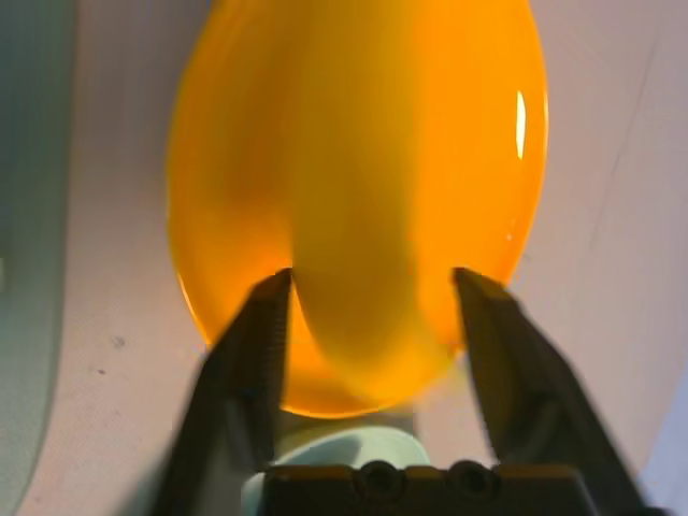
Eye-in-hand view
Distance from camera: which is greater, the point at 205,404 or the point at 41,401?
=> point at 41,401
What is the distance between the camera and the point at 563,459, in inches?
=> 2.9
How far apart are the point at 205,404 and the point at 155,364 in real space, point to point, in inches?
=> 3.5
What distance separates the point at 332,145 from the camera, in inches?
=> 5.8
